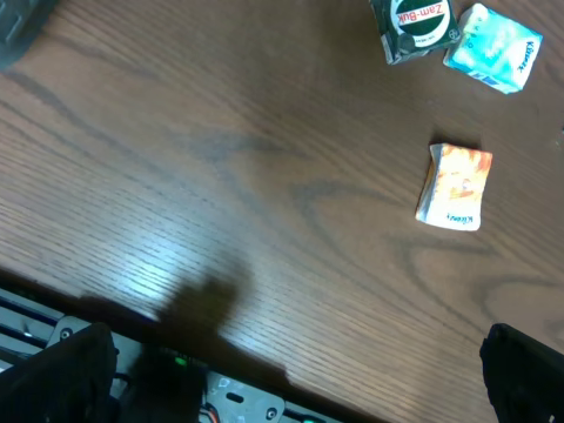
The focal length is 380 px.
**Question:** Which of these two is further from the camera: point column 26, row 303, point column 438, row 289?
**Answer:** point column 438, row 289

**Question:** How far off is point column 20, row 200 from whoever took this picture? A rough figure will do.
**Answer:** 32 cm

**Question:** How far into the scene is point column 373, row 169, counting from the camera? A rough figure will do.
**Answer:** 35 cm

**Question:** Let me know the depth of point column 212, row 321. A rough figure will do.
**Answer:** 34 cm

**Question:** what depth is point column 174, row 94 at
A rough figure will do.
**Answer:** 33 cm

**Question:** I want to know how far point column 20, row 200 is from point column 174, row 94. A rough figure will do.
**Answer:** 15 cm

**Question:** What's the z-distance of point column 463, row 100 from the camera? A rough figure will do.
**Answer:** 36 cm

